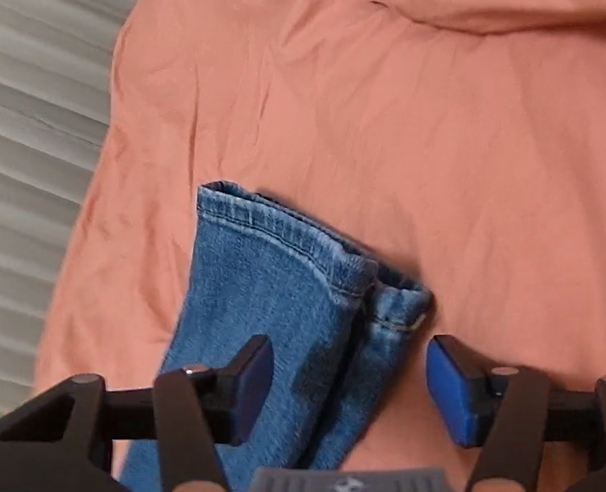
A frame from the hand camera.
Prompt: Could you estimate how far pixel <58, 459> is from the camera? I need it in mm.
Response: Maybe 63 mm.

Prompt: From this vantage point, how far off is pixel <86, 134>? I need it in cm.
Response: The depth is 123.9 cm.

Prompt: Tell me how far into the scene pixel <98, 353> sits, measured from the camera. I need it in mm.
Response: I'd estimate 466 mm.

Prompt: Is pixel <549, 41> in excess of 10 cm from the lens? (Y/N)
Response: Y

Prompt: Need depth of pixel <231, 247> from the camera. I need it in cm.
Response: I'd estimate 20.6 cm.

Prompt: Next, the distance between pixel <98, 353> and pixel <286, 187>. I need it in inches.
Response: 12.6 in

